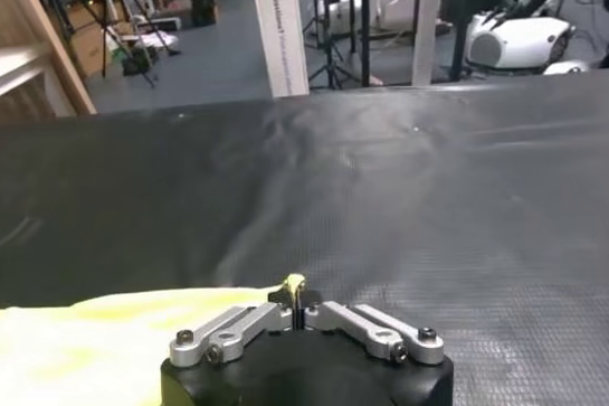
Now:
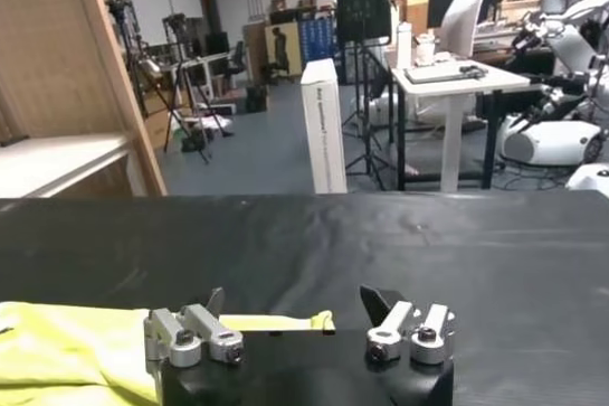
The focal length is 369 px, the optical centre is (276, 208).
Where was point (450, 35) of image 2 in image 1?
out of view
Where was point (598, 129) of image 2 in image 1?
[566, 25]
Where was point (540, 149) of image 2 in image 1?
[507, 50]
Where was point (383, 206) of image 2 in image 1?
[364, 106]
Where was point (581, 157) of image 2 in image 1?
[547, 57]
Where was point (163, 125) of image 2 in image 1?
[98, 45]
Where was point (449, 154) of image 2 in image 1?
[422, 55]
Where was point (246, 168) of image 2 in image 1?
[197, 89]
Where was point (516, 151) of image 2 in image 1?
[483, 55]
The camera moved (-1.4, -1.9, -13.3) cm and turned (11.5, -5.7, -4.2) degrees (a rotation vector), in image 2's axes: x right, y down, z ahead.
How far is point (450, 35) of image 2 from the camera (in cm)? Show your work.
Same point in image 1: out of view, so can't triangulate
Depth by eye ≈ 222.8 cm
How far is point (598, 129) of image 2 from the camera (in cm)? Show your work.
Same point in image 1: (566, 25)
Lens distortion: small
With the camera's turn undone = (566, 25) rotated by (-11.5, 5.7, 4.2) degrees = (616, 121)
Disparity in x = 616 − 598 = 18 px
Pixels from centre = 616 − 276 = 340 px
Depth = (focal length × move right − pixels from centre × move ahead) ÷ disparity = (369 × (-1.4) − 340 × (-13.3)) ÷ 18 = (-516.6 − (-4522)) ÷ 18 = 4005.4 ÷ 18 = 222.5 cm
